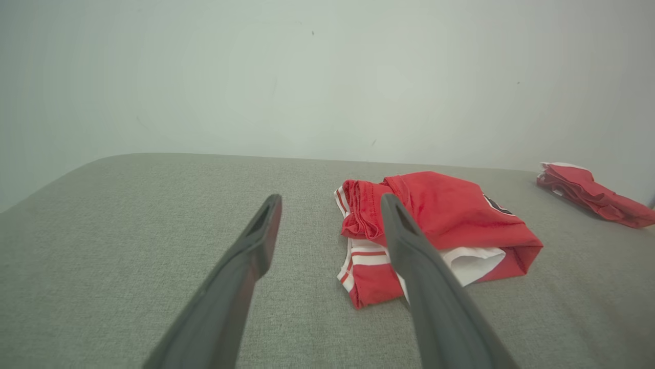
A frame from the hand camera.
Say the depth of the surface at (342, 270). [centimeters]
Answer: 23.9 centimetres
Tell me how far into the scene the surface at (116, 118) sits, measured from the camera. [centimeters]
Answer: 60.0 centimetres
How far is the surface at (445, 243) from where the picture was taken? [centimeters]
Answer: 25.2 centimetres
